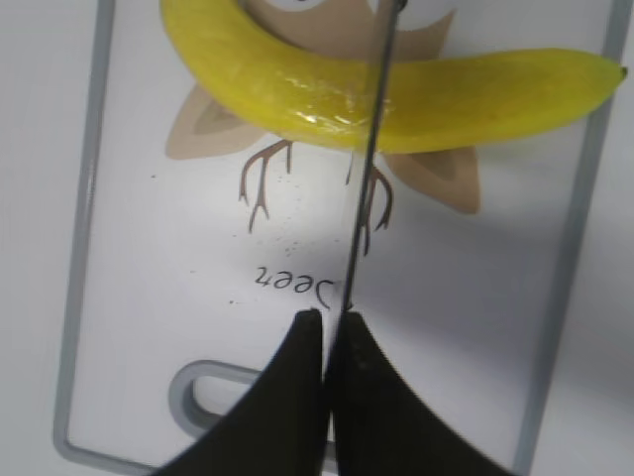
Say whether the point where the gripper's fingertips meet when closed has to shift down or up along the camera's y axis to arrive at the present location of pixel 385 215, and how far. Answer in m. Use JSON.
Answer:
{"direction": "up", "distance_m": 0.035}

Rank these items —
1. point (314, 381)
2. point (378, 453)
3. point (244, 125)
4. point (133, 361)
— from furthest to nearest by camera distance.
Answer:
point (133, 361), point (244, 125), point (314, 381), point (378, 453)

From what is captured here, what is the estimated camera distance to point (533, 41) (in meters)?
0.203

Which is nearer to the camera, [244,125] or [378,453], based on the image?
[378,453]

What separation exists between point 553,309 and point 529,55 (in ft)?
0.359

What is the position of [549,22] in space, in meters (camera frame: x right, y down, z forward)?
(0.094, -0.082, 0.201)

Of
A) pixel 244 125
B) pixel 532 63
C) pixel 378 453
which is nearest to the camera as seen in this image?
pixel 378 453

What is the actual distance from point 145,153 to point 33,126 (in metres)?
0.057

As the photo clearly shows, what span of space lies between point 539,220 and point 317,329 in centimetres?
14.1

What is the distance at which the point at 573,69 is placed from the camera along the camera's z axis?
0.170 metres

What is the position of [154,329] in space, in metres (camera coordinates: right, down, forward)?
(-0.080, 0.052, 0.235)

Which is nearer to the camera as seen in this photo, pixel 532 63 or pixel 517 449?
pixel 532 63

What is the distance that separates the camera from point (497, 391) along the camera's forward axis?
0.725 feet

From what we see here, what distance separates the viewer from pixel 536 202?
209 millimetres

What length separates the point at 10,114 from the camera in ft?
0.761

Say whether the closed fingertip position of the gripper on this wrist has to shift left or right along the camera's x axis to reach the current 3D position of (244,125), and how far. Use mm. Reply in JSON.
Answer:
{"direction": "left", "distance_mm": 36}

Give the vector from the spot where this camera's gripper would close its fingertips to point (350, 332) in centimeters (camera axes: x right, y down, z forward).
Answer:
(0.4, -0.8, -1.5)

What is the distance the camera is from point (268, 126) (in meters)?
0.192

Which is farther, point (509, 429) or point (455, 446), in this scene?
point (509, 429)

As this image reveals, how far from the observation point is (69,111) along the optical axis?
0.748ft

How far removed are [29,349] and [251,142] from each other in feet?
0.511

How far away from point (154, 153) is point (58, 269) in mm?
76

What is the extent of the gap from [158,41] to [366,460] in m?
0.203

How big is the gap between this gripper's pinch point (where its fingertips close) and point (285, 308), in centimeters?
10.8

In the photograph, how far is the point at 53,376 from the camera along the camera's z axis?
0.811ft

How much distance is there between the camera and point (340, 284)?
22.1cm

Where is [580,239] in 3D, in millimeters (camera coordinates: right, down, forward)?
(111, 7, 209)
